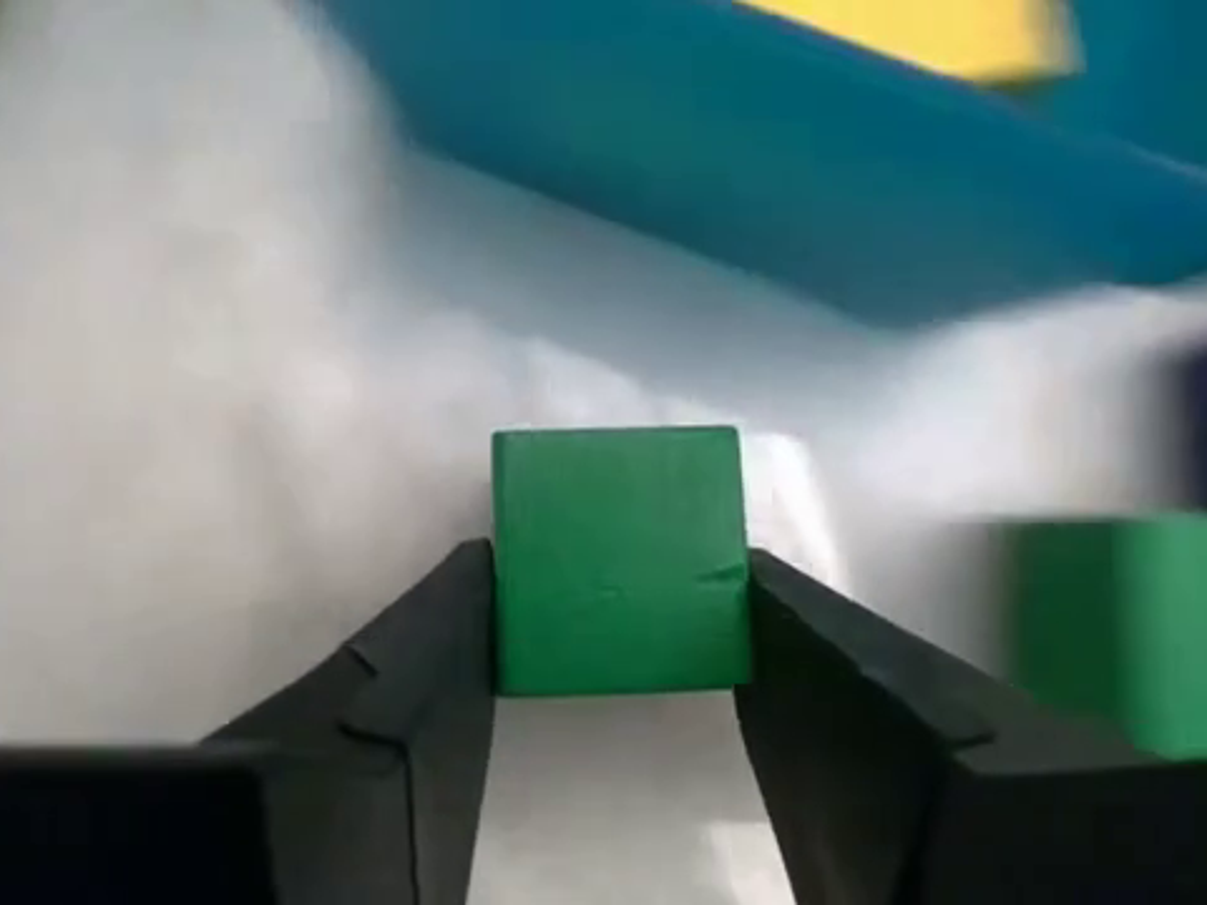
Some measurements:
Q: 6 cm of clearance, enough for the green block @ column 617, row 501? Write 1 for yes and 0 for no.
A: 1
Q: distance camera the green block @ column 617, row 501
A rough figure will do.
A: 10 cm
